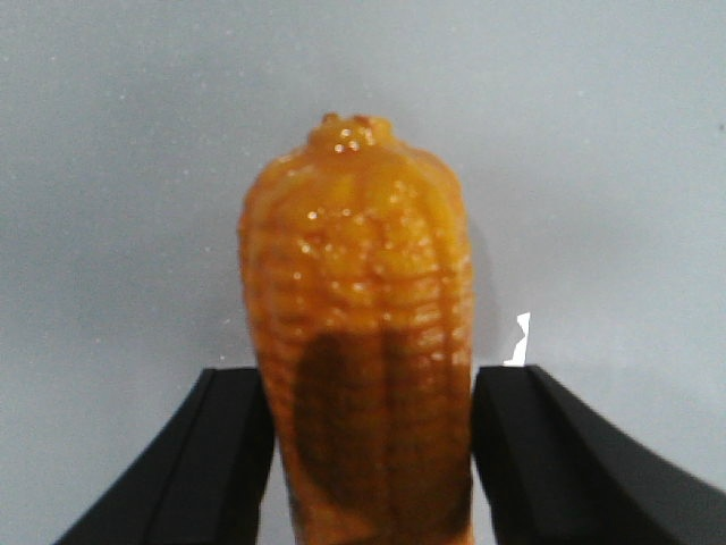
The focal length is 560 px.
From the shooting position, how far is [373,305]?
8.9cm

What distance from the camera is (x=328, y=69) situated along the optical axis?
126 millimetres

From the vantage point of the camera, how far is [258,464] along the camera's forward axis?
0.100 m

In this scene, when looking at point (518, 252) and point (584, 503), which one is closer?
point (584, 503)

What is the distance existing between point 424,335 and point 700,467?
10.7 centimetres

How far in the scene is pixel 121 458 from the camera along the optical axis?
150mm

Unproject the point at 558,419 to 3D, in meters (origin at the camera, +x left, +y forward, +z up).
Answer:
(-0.033, 0.092, -0.026)

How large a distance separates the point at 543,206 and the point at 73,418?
131 mm

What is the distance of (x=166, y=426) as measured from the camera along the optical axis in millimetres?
92

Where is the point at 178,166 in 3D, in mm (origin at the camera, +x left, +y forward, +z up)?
(42, 131, 22)

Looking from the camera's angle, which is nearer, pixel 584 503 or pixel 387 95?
pixel 584 503

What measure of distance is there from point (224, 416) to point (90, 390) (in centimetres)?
7.0

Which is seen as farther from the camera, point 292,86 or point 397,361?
point 292,86

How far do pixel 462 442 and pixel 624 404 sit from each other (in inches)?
2.62

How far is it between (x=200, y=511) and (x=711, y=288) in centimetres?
12.7

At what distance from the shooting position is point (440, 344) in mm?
93

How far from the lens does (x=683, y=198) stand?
132 mm

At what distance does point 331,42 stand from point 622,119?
2.67 inches

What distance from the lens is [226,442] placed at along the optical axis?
88 mm

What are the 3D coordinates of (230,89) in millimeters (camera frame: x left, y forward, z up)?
(29, 127, 39)

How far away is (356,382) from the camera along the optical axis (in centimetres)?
9.2
